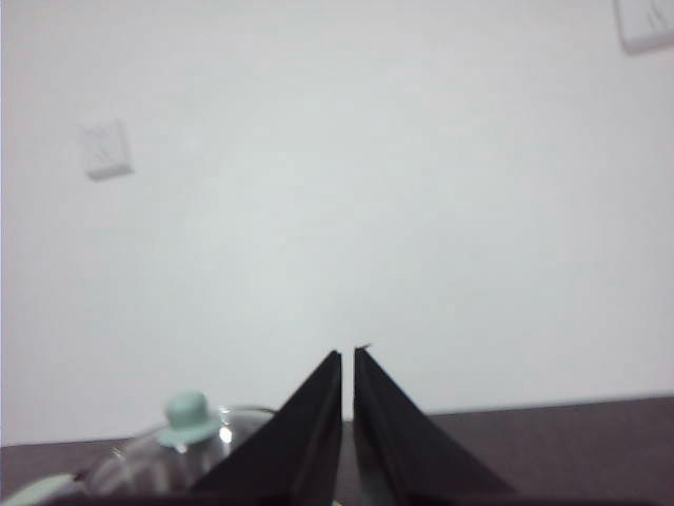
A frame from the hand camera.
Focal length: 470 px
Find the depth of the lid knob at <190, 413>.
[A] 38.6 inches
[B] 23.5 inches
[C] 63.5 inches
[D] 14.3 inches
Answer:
D
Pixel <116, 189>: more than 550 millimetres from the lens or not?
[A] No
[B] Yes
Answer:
B
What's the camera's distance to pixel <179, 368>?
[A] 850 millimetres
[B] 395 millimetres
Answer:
A
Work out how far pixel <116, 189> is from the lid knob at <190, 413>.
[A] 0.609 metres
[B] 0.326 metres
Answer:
A
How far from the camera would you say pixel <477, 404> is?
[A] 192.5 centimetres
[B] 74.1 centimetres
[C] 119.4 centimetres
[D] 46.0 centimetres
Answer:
B
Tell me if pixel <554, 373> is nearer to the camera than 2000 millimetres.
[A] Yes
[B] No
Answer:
A
